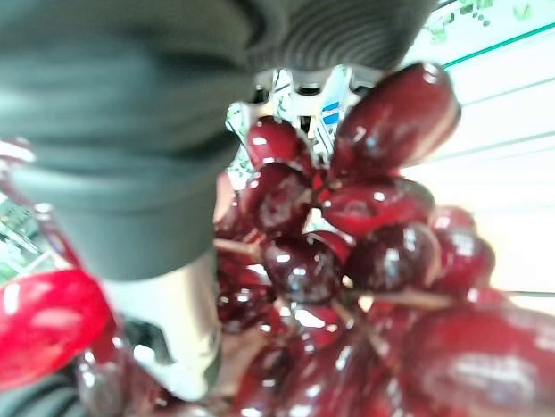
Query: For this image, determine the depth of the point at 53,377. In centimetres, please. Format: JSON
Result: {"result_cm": 9.9}
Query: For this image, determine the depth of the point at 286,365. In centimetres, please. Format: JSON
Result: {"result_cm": 9.2}
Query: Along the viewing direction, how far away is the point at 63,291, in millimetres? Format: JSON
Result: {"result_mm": 82}
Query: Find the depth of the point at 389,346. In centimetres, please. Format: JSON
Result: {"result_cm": 8.9}
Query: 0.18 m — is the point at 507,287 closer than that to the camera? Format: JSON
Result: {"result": false}
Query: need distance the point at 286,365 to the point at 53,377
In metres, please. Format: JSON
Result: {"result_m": 0.088}
